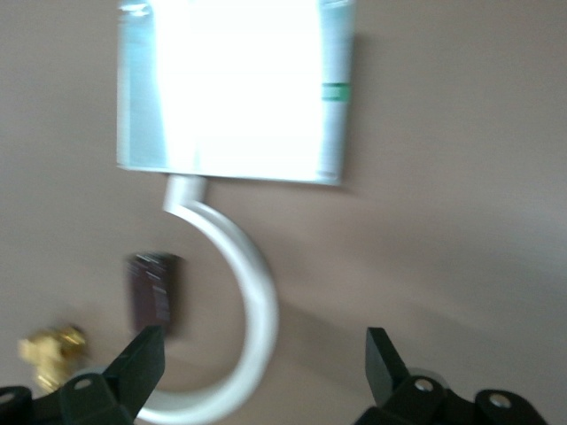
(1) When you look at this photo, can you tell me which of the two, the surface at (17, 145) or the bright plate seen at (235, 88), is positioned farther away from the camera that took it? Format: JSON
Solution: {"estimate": "surface at (17, 145)"}
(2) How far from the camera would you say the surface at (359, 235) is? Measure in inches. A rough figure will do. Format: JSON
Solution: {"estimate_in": 9}
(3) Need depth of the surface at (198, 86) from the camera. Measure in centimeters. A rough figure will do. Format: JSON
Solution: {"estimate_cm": 19}
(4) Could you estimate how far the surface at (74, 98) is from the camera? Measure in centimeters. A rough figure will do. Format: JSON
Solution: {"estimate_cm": 25}
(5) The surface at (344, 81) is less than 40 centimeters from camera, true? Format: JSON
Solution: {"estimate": true}
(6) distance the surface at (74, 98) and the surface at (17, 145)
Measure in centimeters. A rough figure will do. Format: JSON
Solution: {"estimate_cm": 7}
